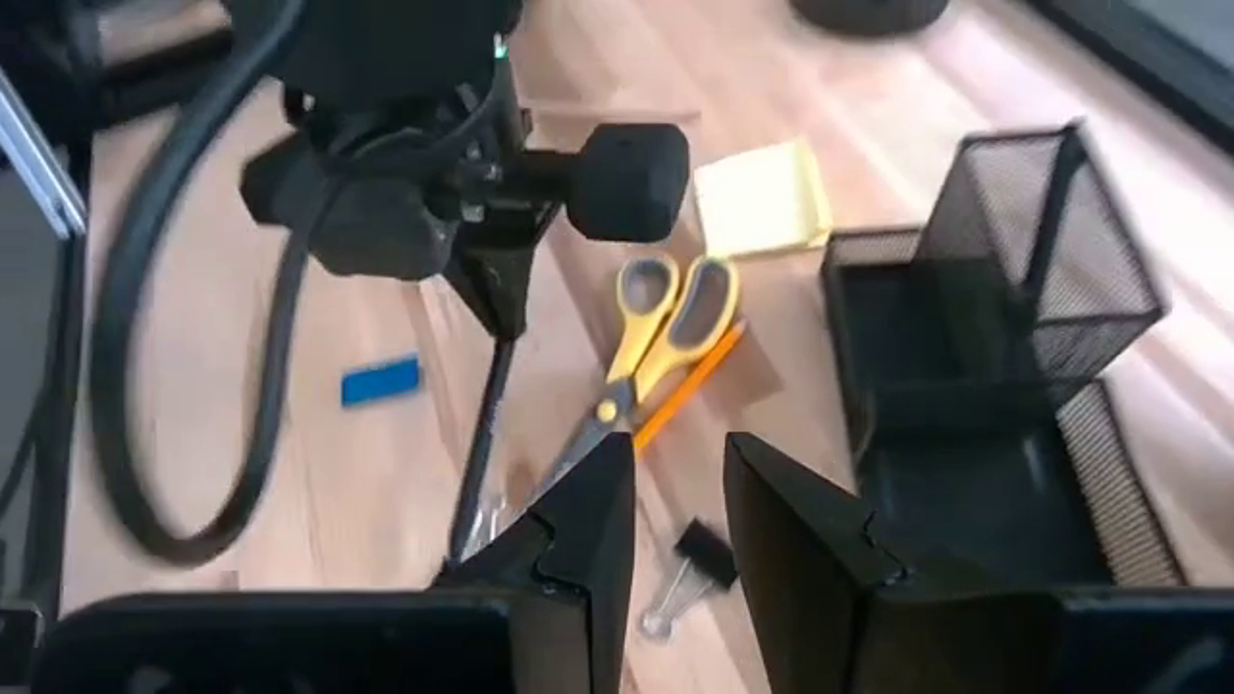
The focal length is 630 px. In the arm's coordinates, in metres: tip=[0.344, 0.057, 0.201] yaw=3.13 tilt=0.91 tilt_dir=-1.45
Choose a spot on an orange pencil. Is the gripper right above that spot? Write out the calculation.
Orange pencil: at (700, 373)
Where the gripper would land: (727, 617)
Error right in the picture ≈ -0.005 m
Error up in the picture ≈ 0.126 m
Picture right, in the arm's axes = (cos(yaw), sin(yaw)) = (cos(3.13), sin(3.13)) = (-1.000, 0.012)
Picture up, in the arm's axes = (-sin(yaw), cos(yaw)) = (-0.012, -1.000)
Move = error right · picture right + error up · picture up = -0.005 · (-1.000, 0.012) + 0.126 · (-0.012, -1.000) = (0.003, -0.126) m
Target = tip + move = (0.344, 0.057) + (0.003, -0.126) = (0.347, -0.069) m
Distance to move = √(0.003² + (-0.126)²) = 0.126 m
Lined up (within 0.02 m)? 0.126 ≥ 0.02, so no
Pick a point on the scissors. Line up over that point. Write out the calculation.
Scissors: at (687, 307)
Where the gripper would land: (727, 617)
Error right in the picture ≈ -0.011 m
Error up in the picture ≈ 0.167 m
Picture right, in the arm's axes = (cos(yaw), sin(yaw)) = (cos(3.13), sin(3.13)) = (-1.000, 0.012)
Picture up, in the arm's axes = (-sin(yaw), cos(yaw)) = (-0.012, -1.000)
Move = error right · picture right + error up · picture up = -0.011 · (-1.000, 0.012) + 0.167 · (-0.012, -1.000) = (0.009, -0.167) m
Target = tip + move = (0.344, 0.057) + (0.009, -0.167) = (0.353, -0.110) m
Distance to move = √(0.009² + (-0.167)²) = 0.167 m
Lined up to begin with (within 0.02 m)? 0.167 ≥ 0.02, so no
